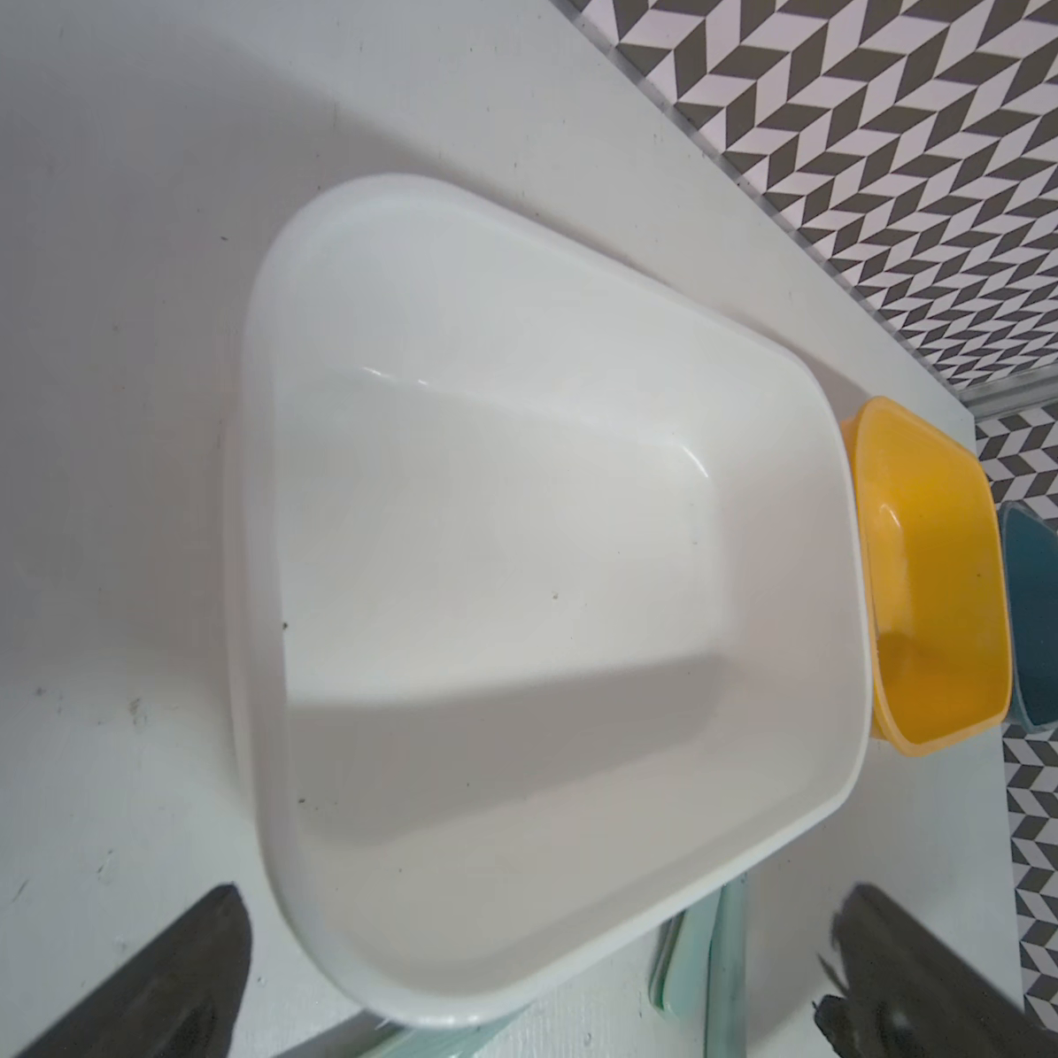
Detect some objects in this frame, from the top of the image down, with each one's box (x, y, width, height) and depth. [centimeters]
white plastic tub: [227, 176, 644, 849]; 23.2 cm
yellow plastic container: [843, 398, 169, 357]; 44.3 cm
green plastic utensil: [651, 890, 70, 127]; 25.4 cm

